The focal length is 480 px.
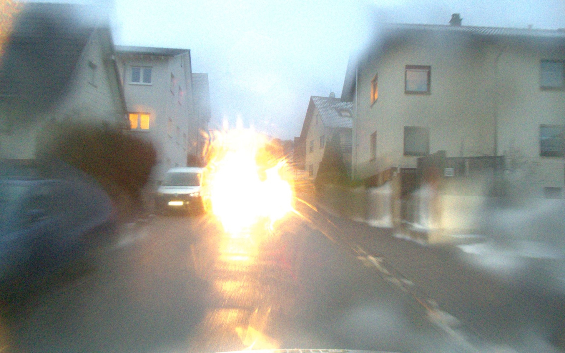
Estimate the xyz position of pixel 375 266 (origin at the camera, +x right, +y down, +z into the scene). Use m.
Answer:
(1.51, 1.51, 8.07)

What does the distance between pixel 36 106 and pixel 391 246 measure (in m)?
13.9

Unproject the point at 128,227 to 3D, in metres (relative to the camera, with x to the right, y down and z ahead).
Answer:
(-4.61, 1.49, 13.78)

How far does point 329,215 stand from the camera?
17515 millimetres

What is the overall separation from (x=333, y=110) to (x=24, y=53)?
38265 millimetres

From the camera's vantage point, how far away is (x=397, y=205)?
62.3ft

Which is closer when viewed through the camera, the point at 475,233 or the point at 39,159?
the point at 475,233

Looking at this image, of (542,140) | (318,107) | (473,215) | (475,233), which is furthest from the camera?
(318,107)

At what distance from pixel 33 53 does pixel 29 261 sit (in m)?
15.8

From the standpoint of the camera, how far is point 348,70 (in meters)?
29.8

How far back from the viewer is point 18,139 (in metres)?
17.8

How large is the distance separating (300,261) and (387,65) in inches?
618

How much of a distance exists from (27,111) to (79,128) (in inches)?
113

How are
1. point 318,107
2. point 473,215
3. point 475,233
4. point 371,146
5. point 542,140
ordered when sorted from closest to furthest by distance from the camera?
point 475,233 → point 473,215 → point 542,140 → point 371,146 → point 318,107

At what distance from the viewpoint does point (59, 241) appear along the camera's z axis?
20.5 ft

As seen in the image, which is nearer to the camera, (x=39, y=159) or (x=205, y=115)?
(x=39, y=159)

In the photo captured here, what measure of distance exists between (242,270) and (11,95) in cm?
1445

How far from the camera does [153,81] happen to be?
30888mm

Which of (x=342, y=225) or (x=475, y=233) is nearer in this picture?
(x=475, y=233)

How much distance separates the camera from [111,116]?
23.4m

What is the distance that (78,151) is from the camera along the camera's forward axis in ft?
53.1

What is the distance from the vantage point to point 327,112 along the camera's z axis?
5299 centimetres

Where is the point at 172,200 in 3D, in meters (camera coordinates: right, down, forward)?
(-4.25, 0.94, 17.62)
